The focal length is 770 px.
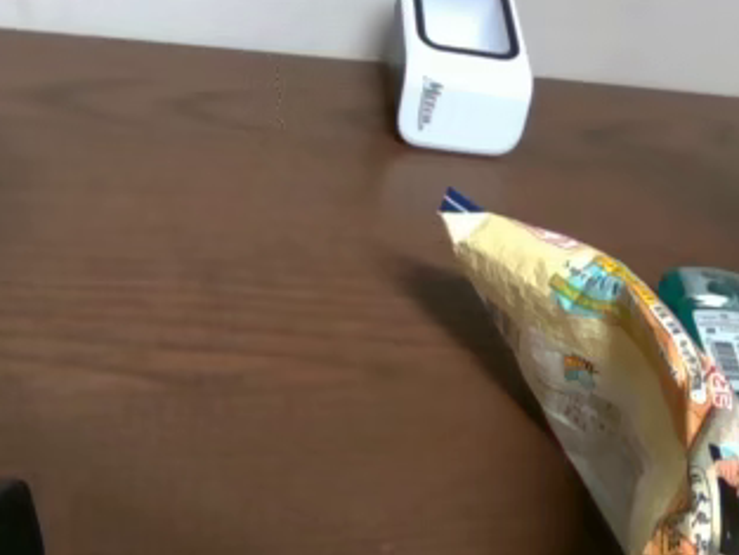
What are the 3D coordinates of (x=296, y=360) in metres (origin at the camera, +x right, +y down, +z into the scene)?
(-0.032, 0.036, 0.341)

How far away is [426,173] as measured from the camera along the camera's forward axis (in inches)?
19.41

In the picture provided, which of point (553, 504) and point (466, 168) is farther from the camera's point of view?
point (466, 168)

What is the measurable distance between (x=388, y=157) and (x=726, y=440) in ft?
1.069

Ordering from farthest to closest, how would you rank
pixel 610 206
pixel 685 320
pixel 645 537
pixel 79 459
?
1. pixel 610 206
2. pixel 685 320
3. pixel 79 459
4. pixel 645 537

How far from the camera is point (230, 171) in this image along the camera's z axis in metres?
0.453

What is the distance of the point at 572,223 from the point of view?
0.479m

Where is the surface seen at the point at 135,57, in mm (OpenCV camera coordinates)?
(-166, -157, 548)

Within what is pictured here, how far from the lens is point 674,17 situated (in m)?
0.656

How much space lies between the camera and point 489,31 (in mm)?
517

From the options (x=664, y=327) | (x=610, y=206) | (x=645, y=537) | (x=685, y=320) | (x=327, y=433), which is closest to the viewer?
(x=645, y=537)

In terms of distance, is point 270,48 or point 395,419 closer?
point 395,419

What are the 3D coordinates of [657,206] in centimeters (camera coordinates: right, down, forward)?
(19.8, -4.9, 51.7)

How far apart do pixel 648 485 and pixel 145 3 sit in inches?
18.98

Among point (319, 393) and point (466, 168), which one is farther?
point (466, 168)

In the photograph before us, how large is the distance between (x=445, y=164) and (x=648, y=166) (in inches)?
6.62

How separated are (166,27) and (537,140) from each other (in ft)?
0.946

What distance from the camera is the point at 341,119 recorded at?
1.742ft

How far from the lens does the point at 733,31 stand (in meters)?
0.678

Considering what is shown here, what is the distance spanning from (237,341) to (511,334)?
12.0 centimetres

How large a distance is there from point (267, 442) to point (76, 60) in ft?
1.146

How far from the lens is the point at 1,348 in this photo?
1.037 ft

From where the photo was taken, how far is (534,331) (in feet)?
0.978
